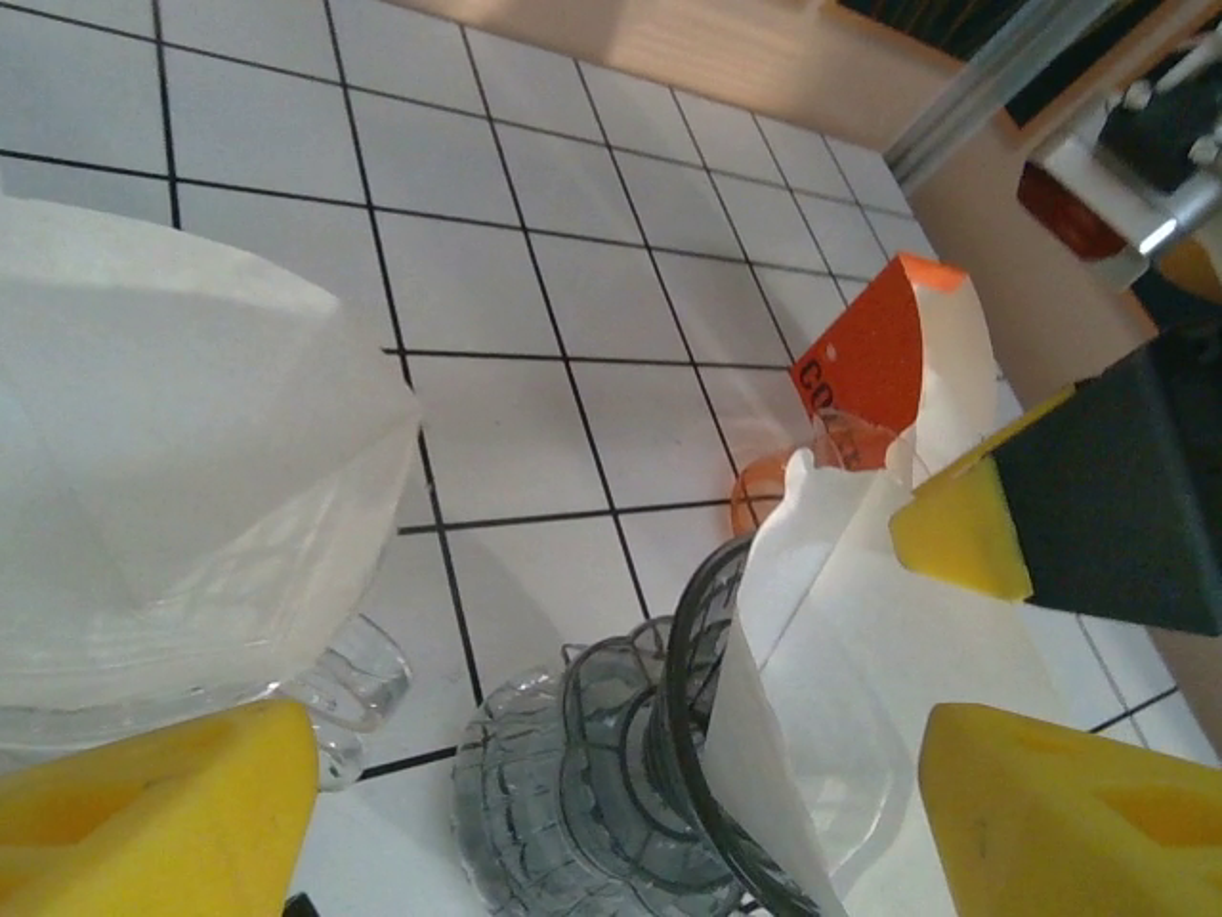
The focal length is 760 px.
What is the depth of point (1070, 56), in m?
0.73
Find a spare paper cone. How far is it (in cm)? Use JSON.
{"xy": [174, 461], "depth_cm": 17.3}
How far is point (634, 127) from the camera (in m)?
0.61
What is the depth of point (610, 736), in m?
0.24
